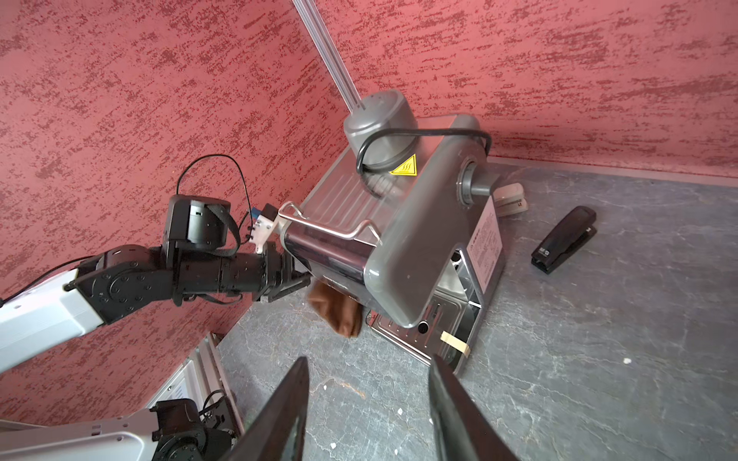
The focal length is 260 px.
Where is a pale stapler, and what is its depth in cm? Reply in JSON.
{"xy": [511, 200], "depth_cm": 46.3}
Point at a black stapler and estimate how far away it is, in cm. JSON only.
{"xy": [565, 241], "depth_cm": 37.9}
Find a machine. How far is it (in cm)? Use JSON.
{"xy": [415, 239], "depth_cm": 22.8}
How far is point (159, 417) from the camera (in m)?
0.375
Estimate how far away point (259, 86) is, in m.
0.632
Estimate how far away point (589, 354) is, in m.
0.320
